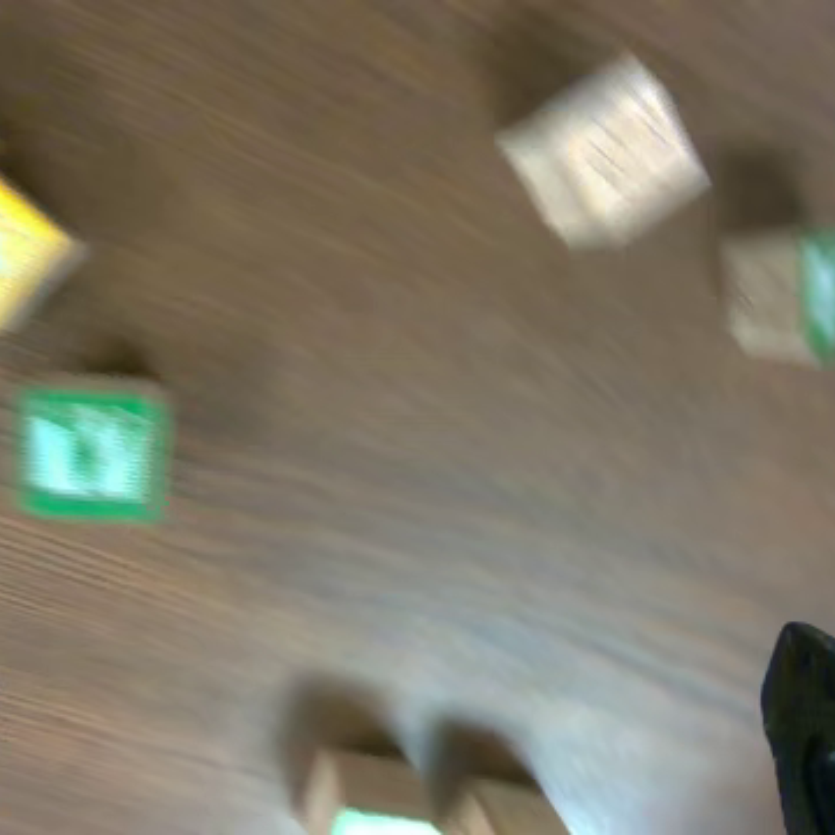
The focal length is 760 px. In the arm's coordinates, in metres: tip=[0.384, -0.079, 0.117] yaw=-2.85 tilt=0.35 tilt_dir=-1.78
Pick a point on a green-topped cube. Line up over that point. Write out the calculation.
Green-topped cube: at (96, 430)
Where the gripper would land: (267, 471)
Error right in the picture ≈ -0.043 m
Error up in the picture ≈ 0.018 m
Picture right, in the arm's axes = (cos(yaw), sin(yaw)) = (cos(-2.85), sin(-2.85)) = (-0.958, -0.287)
Picture up, in the arm's axes = (-sin(yaw), cos(yaw)) = (0.287, -0.958)
Move = error right * picture right + error up * picture up = -0.043 * (-0.958, -0.287) + 0.018 * (0.287, -0.958) = (0.046, -0.005) m
Target = tip + move = (0.384, -0.079) + (0.046, -0.005) = (0.430, -0.084) m
Length of the move = sqrt(0.046^2 + (-0.005)^2) = 0.046 m
Lined up before the move (within 0.02 m)? 0.046 >= 0.02, so no
